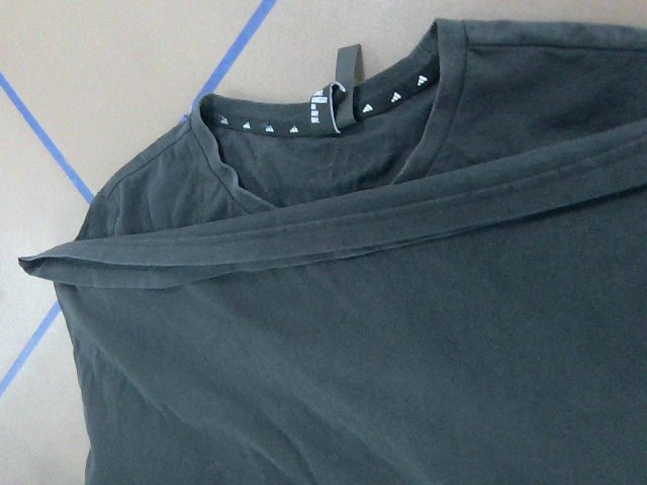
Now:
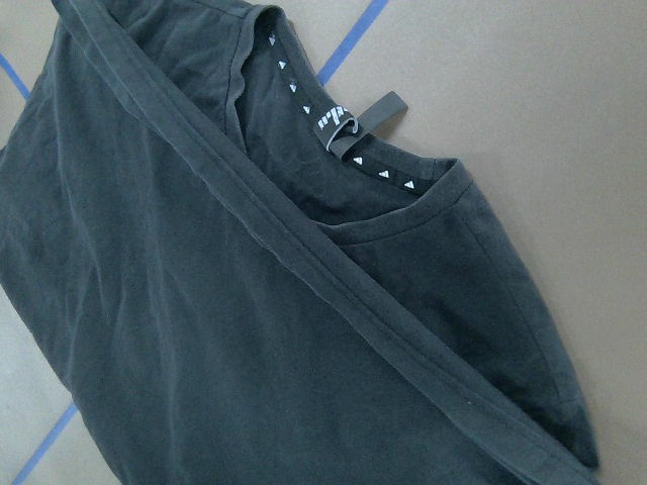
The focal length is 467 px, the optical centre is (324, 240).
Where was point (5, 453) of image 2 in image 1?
out of view
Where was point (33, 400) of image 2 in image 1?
out of view
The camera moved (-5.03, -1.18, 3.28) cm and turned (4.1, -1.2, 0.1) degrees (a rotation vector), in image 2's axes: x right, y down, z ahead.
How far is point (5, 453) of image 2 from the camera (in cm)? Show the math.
In image 1: out of view, so can't triangulate
Depth ~ 48.3 cm
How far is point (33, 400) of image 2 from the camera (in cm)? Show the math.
In image 1: out of view, so can't triangulate
Depth ~ 46.4 cm
